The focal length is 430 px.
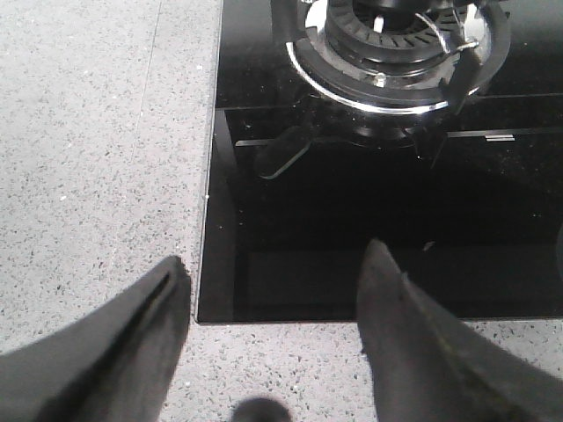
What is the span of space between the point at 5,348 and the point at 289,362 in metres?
0.172

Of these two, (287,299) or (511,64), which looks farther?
(511,64)

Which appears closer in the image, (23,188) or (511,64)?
(23,188)

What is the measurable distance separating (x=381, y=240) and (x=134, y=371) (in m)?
0.219

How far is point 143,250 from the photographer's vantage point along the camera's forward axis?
0.948 ft

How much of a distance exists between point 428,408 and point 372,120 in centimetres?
27.0

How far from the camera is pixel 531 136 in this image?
0.316m

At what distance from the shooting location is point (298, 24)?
343 mm

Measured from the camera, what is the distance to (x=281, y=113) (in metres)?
0.338

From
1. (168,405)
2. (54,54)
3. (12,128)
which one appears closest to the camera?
(168,405)

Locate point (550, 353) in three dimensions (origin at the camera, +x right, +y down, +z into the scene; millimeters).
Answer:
(153, 93, 248)

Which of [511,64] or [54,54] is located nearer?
[511,64]

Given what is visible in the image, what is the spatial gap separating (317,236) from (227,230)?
0.060 metres

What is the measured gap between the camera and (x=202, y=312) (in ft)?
0.866

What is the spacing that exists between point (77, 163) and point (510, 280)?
309 millimetres

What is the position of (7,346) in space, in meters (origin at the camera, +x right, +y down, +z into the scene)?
(-0.166, 0.094, 0.262)

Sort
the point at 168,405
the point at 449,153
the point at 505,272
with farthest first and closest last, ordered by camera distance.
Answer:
the point at 449,153 > the point at 505,272 > the point at 168,405

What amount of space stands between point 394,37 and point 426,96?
50mm

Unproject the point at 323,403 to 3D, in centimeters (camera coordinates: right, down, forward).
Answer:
(2.3, 11.7, 23.8)

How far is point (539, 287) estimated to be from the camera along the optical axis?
0.859ft

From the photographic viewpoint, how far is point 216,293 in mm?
269

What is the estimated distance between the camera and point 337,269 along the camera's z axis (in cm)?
27.2

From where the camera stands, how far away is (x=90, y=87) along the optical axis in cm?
36.5
